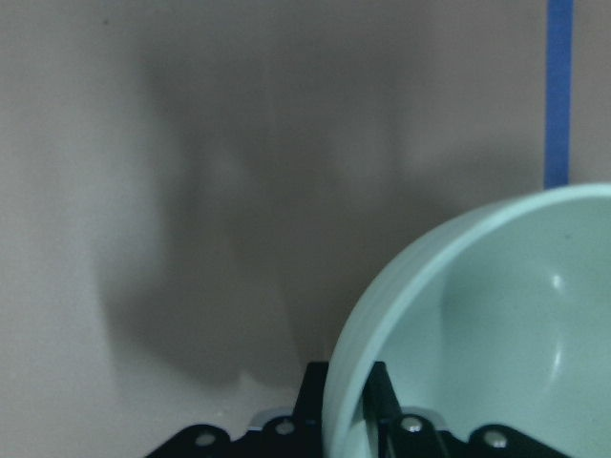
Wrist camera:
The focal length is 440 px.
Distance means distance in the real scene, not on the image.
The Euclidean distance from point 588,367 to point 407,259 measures 7.9 centimeters.
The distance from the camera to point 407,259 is 13.6 centimeters.
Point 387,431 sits 10.7 centimeters from the camera.
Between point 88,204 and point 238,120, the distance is 5.2 centimeters.
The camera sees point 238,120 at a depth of 13.7 centimeters.
